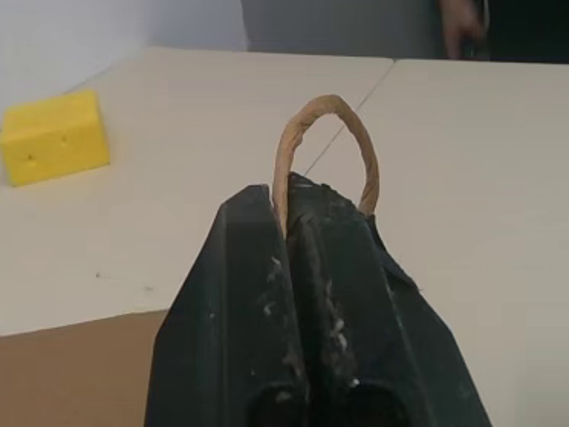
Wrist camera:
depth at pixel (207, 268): 2.8 in
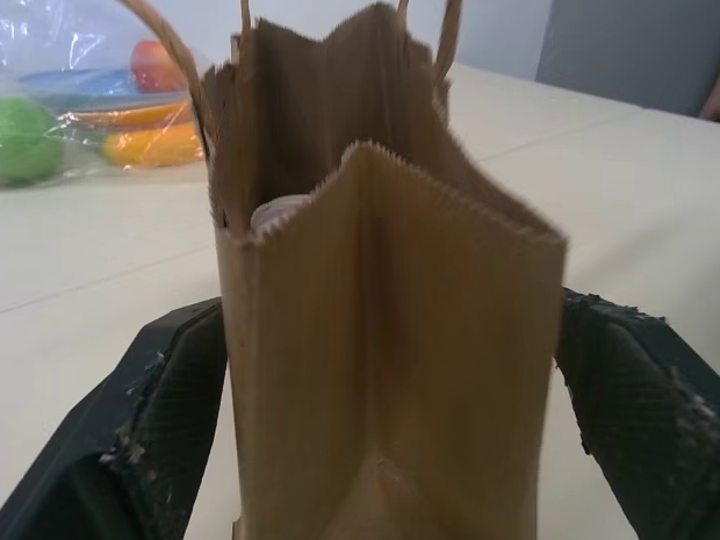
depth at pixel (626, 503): 2.8 in
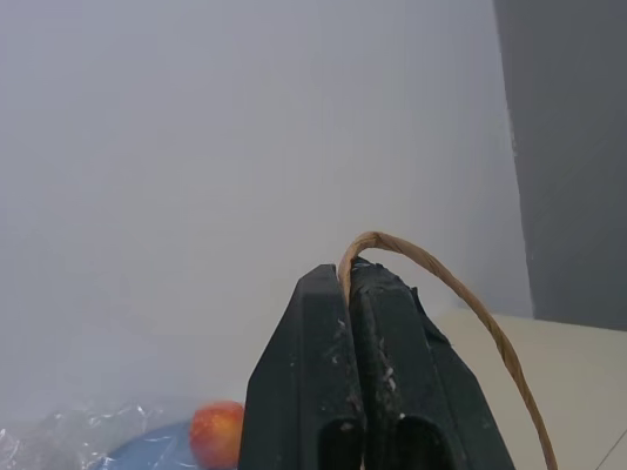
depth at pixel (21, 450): 17.4 in
